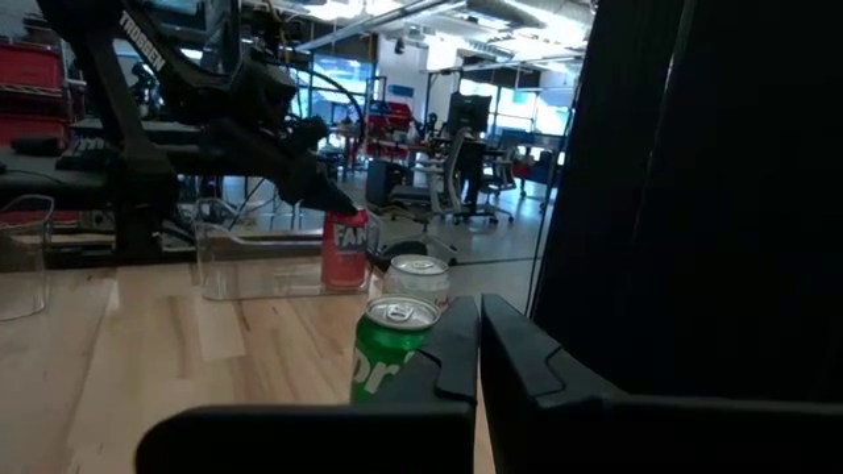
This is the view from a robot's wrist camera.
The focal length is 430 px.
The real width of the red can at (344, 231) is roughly 6.0 centimetres.
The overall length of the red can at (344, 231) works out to 10.9 centimetres.
